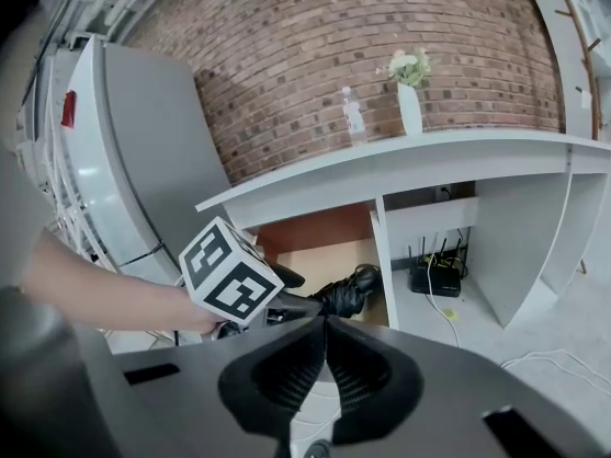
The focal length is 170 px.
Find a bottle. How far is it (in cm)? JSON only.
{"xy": [352, 109], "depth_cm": 50.5}
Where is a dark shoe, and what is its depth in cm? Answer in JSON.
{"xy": [342, 299], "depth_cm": 27.5}
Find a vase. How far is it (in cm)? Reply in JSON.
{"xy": [410, 110], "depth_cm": 47.2}
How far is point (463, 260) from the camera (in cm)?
76.4
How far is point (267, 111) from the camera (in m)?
0.64
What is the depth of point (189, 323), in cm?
13.5
